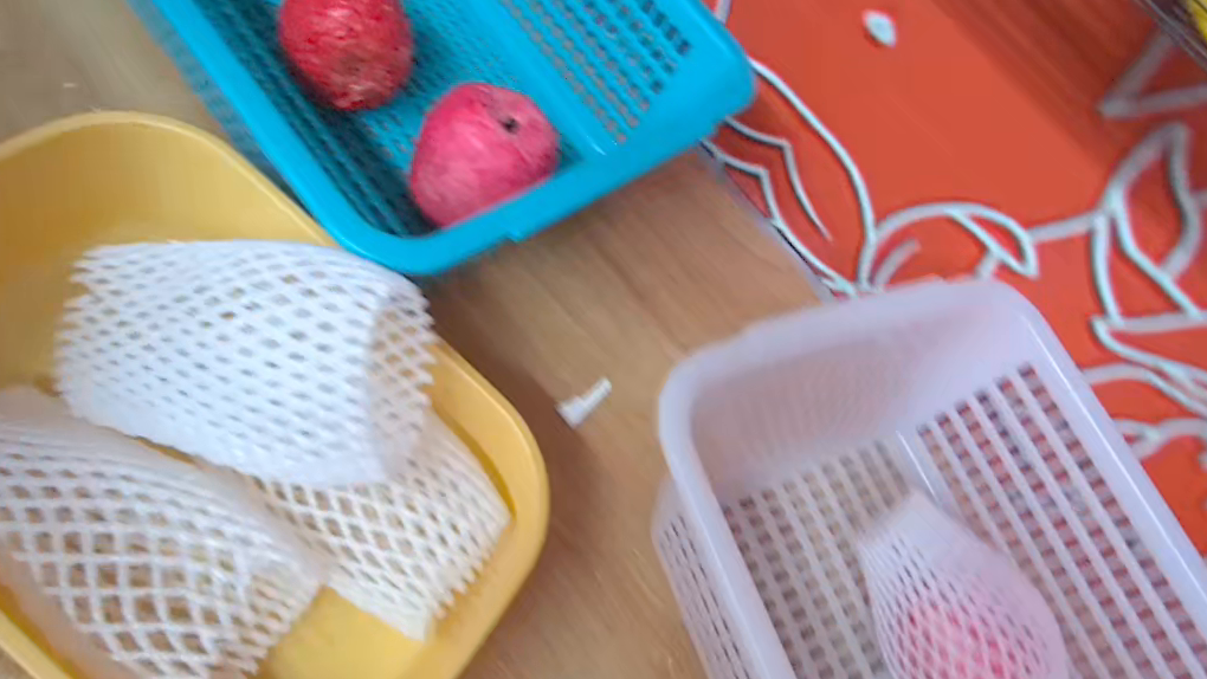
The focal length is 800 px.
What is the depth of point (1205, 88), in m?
0.391
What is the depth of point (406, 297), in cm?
28.1
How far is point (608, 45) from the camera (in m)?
0.491
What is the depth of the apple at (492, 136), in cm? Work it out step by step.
Real size ≈ 7.5 cm
Endpoints: (408, 179), (542, 112)
Apparent size = sqrt((542 - 408)^2 + (179 - 112)^2) = 150 px
Depth = focal length * real size / apparent size = 800 * 7.5 / 150 = 40.0 cm
